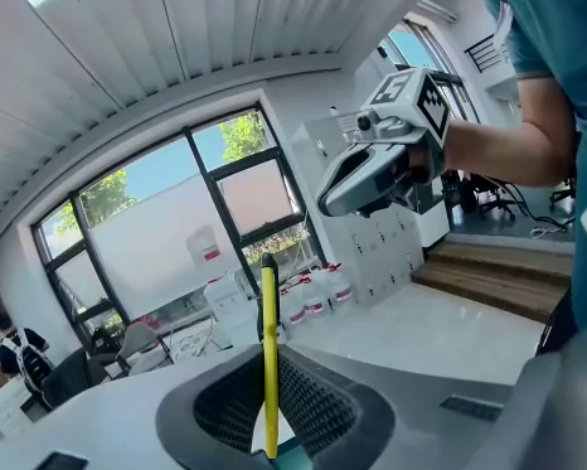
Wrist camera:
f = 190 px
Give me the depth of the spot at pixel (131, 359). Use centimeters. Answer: 169.5 cm
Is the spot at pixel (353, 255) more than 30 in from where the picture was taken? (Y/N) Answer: Y
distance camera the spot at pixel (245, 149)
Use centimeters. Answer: 267.2 cm
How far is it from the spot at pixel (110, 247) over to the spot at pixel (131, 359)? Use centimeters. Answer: 167.8 cm
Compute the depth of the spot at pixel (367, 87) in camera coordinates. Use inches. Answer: 114.7 in
